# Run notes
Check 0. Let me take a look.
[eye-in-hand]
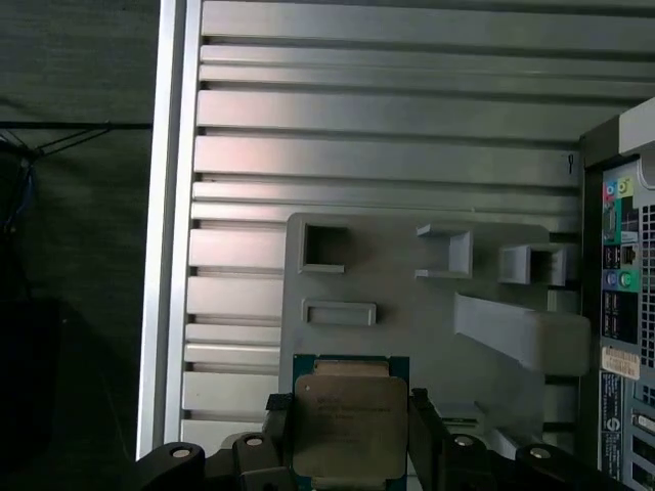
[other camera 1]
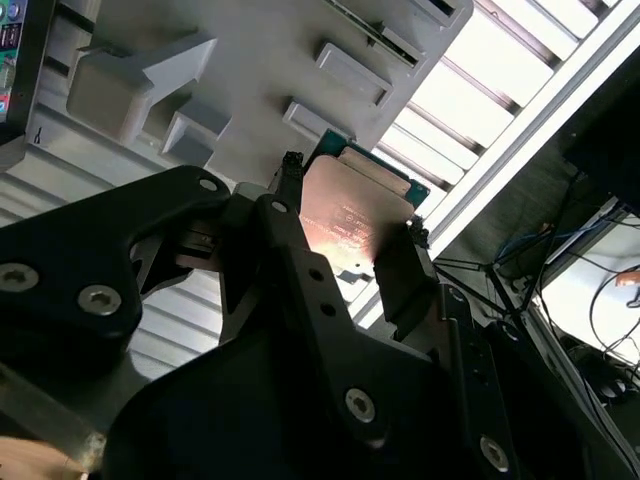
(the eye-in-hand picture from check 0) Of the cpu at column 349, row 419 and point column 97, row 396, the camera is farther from point column 97, row 396.
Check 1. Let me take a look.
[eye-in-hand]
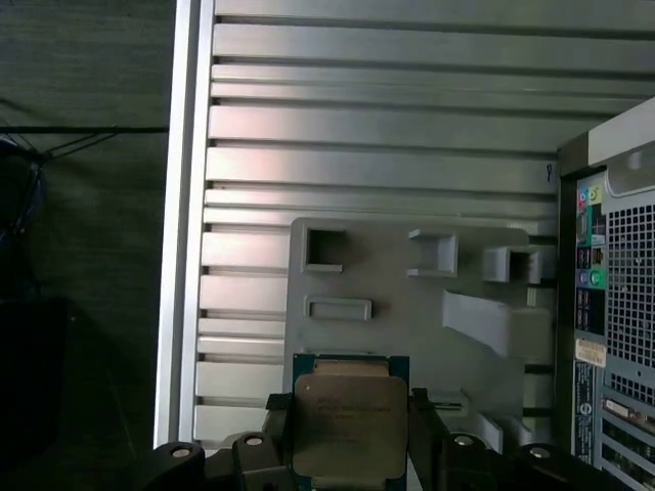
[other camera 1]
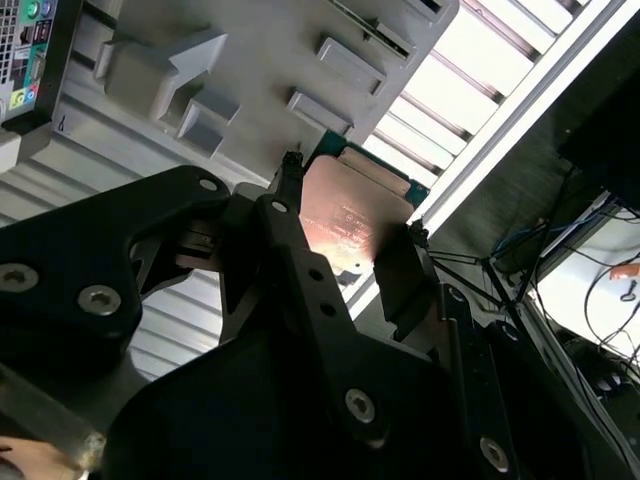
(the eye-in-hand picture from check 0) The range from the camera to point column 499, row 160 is 14 inches.
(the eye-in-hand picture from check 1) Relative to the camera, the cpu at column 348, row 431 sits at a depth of 6 inches.
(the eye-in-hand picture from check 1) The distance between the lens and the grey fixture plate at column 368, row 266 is 14 inches.
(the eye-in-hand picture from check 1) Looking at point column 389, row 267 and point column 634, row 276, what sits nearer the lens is point column 634, row 276.
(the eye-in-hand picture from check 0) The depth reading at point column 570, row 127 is 14 inches.
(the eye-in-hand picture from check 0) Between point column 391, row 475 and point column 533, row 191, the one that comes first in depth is point column 391, row 475.
